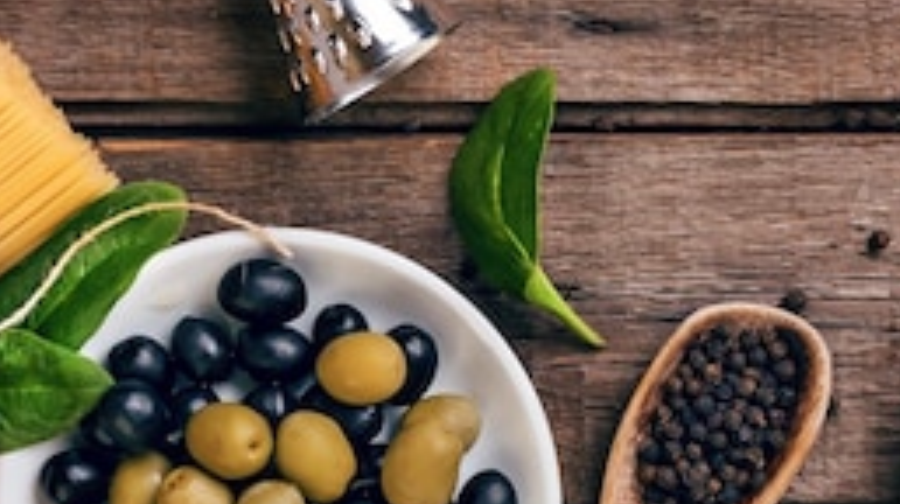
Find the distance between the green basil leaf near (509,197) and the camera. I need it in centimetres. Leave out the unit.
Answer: 86.6
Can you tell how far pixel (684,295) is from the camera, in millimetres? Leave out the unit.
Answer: 888
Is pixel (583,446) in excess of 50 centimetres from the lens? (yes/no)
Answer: Yes.
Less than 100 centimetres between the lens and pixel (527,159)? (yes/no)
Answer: Yes.
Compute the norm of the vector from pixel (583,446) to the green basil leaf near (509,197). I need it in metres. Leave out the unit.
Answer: 0.071
